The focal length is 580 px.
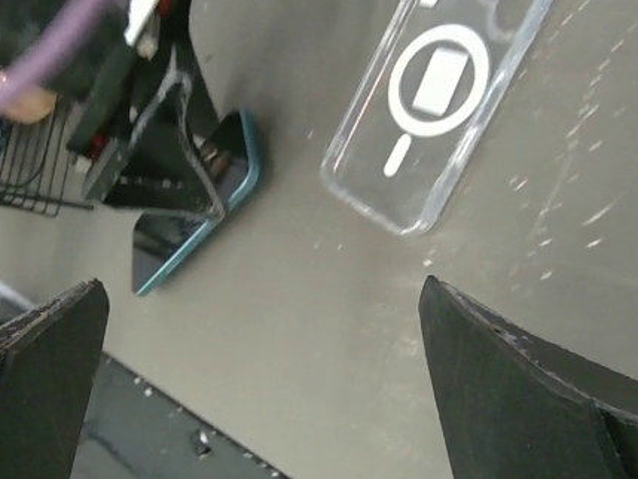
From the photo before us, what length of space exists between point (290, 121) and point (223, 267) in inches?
4.14

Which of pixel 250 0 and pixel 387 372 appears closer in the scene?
pixel 387 372

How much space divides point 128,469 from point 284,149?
25.6 centimetres

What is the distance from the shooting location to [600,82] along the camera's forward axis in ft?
0.81

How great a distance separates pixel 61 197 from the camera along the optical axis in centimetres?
54.3

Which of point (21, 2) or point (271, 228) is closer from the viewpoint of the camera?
point (21, 2)

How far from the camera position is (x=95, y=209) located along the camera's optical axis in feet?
1.66

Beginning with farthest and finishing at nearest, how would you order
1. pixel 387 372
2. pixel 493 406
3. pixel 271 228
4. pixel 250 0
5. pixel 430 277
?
pixel 250 0, pixel 271 228, pixel 387 372, pixel 430 277, pixel 493 406

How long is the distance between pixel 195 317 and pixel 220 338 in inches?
1.17

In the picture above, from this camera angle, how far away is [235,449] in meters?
0.35

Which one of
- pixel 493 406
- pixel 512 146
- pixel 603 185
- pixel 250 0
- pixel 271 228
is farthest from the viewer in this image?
pixel 250 0

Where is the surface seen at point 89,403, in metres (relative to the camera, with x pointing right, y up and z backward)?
(-0.184, -0.132, -0.461)

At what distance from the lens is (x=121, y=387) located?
1.443 feet

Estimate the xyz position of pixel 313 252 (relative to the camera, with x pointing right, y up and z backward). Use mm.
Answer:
(-4, -7, -336)

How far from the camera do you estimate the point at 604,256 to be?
0.24m

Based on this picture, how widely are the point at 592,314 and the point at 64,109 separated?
1.656ft

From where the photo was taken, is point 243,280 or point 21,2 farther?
point 243,280

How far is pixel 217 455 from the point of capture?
0.36m

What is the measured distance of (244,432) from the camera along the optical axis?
354 mm

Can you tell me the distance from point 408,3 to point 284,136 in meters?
0.11

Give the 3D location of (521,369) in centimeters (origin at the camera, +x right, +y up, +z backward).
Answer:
(3.2, -2.0, -9.5)

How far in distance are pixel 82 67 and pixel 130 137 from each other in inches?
1.60

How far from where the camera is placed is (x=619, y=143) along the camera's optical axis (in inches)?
9.42
